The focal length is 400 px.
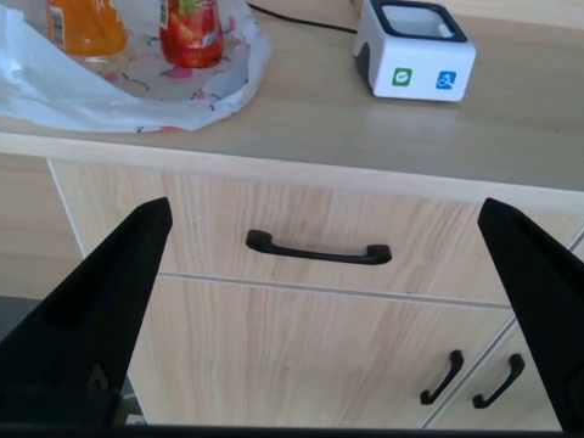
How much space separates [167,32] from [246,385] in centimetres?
43.6

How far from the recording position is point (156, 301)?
1.412 ft

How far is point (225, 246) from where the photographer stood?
369 millimetres

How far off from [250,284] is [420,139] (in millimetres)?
211

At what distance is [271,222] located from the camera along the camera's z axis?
346 mm

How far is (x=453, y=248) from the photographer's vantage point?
1.164 ft

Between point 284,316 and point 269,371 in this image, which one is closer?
point 284,316

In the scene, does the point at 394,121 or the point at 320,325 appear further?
the point at 320,325

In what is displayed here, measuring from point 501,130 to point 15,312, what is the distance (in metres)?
1.347

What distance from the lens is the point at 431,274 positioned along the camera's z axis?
37.8 cm

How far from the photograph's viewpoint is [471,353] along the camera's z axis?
1.522 feet

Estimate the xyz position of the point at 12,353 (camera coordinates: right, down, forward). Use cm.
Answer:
(-4.8, 2.3, 7.0)

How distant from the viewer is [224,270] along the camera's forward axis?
39.1 centimetres

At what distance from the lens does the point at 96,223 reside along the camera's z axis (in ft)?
1.184

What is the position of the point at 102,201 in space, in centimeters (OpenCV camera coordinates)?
(-16.0, -1.4, 34.4)

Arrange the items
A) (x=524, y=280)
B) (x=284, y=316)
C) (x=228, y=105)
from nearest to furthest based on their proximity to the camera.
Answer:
(x=524, y=280)
(x=228, y=105)
(x=284, y=316)

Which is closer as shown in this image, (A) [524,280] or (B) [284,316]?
(A) [524,280]

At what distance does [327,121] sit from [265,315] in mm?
215

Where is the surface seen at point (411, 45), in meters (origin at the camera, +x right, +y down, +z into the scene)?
(0.111, -0.159, 0.372)

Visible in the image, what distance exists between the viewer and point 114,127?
0.289 metres

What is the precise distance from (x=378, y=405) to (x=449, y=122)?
401 millimetres

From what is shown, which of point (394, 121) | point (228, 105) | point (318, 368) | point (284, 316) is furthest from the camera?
point (318, 368)

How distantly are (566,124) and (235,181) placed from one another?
34.1cm
